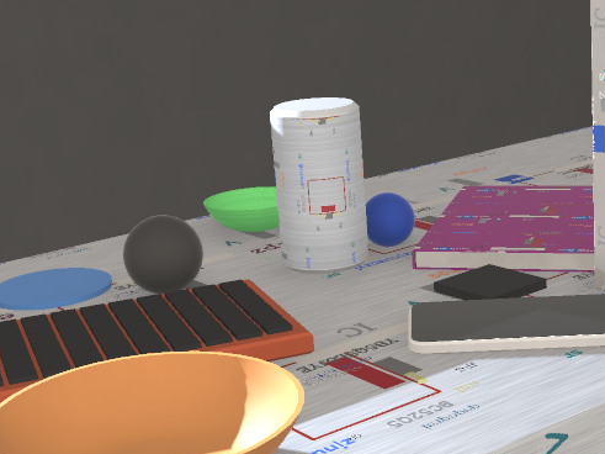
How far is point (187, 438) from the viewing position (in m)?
0.61

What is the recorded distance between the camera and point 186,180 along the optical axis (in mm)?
1356

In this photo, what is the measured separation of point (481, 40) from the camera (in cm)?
157.8

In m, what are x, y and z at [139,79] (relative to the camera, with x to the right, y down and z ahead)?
(-0.175, -0.159, 1.303)

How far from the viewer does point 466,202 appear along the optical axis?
1.00m

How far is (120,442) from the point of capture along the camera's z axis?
0.61 metres

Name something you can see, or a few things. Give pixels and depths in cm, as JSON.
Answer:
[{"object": "bowl", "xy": [142, 431], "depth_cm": 62.1}, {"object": "keyboard", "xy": [47, 347], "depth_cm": 72.7}, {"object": "phone", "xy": [540, 323], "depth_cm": 72.2}]

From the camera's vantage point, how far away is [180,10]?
51.85 inches

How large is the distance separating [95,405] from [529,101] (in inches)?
44.77

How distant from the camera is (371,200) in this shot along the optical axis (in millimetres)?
934

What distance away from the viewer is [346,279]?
2.852 ft

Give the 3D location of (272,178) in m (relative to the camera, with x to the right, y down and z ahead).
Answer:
(-0.035, -0.058, 1.423)
